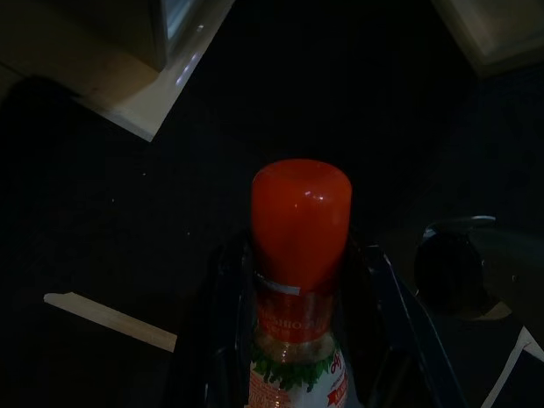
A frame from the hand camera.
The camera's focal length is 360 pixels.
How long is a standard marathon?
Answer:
About 42.2 km
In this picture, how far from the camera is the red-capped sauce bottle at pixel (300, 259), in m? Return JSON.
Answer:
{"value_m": 0.084}
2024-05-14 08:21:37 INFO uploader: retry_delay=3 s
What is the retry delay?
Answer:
3 s
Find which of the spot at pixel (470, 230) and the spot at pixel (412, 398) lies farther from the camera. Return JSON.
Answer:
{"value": "spot at pixel (470, 230)"}
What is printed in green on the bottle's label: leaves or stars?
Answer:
Leaves
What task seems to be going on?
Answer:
Gripping a capped bottle
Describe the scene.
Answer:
A dark gripper holds a bottle with a bright orange-red cap and a colourful label over a very dark surface. A flat pale stick lies to the left, and pale wooden-looking edges show in the upper corners. A dark rounded object sits on the right.
